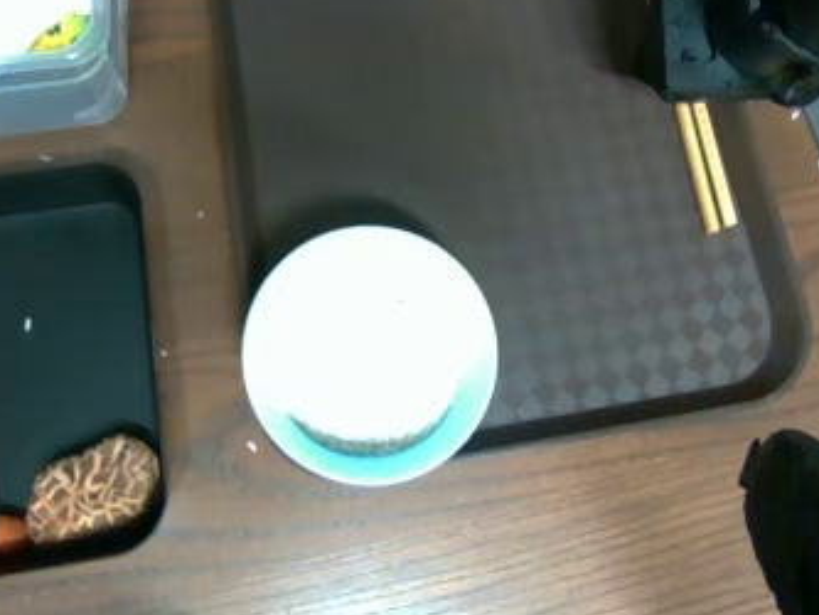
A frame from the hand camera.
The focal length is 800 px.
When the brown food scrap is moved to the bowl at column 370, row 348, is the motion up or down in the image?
up
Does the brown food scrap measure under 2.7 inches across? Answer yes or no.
yes
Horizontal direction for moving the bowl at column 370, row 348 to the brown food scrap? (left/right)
left
